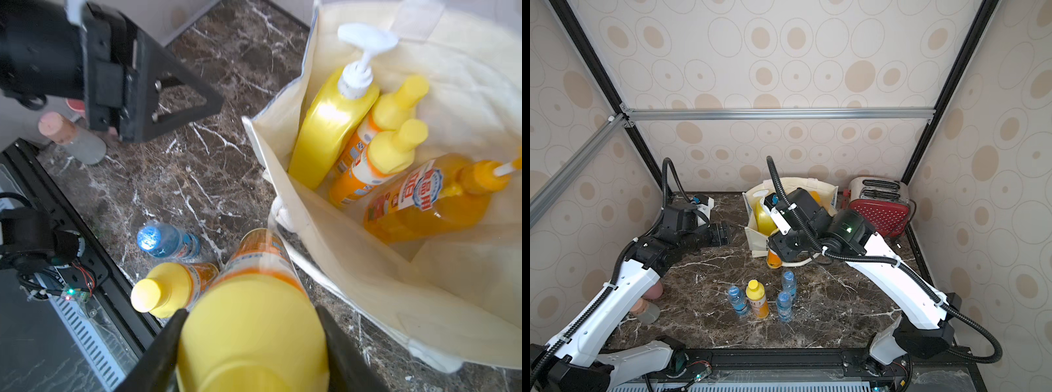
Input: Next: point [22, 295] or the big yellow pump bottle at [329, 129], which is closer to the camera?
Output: I'd say the big yellow pump bottle at [329, 129].
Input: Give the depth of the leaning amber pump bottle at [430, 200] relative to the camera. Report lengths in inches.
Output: Roughly 10.9 in.
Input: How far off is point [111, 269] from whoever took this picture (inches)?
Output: Point [111, 269] sits about 16.9 in away.
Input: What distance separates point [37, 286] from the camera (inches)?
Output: 15.6 in from the camera.
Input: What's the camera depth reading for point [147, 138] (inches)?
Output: Depth: 6.3 in.
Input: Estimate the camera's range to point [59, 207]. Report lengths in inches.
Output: I'd estimate 17.8 in.
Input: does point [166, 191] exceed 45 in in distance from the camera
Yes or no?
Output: No
